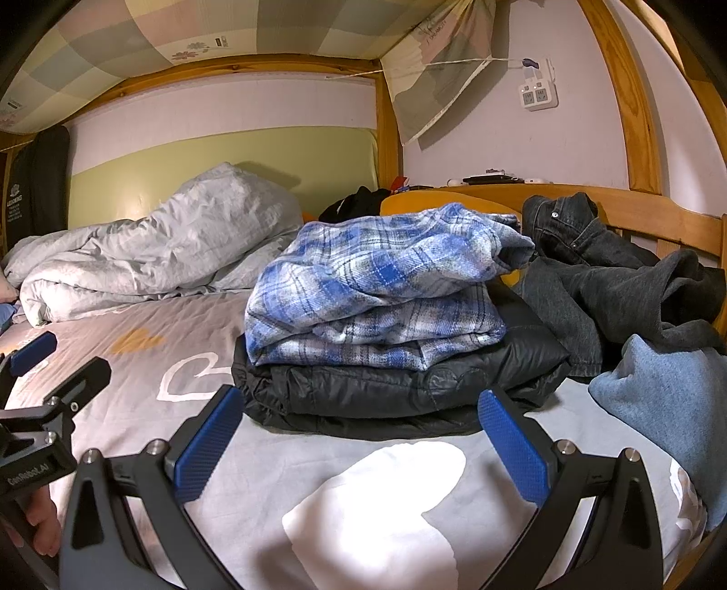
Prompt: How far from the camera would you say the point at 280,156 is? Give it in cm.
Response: 95.1

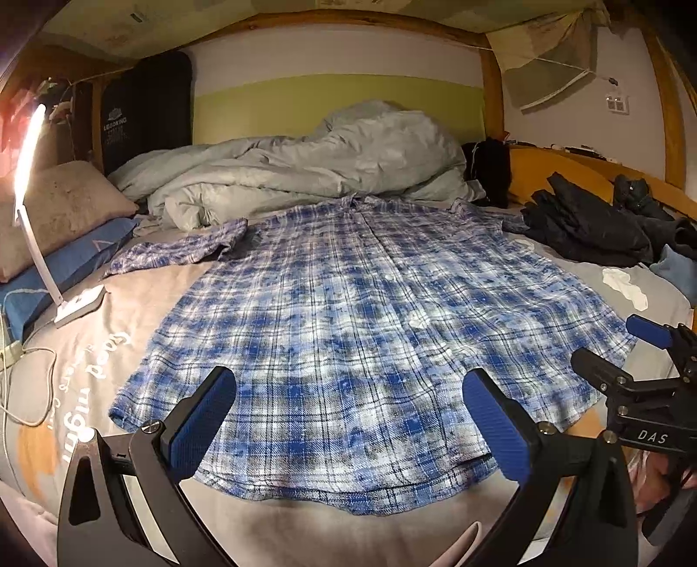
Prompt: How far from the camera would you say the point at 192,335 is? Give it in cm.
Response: 27.1

